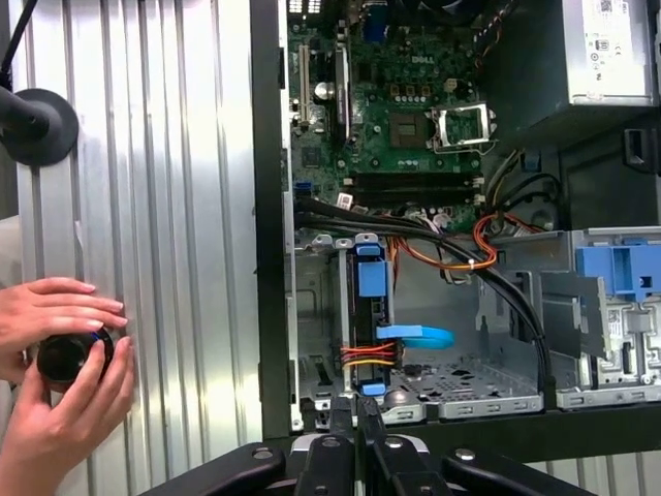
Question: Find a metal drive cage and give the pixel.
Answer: column 485, row 391

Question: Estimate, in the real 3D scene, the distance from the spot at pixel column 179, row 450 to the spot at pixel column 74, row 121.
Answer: About 14.5 inches, straight-line.

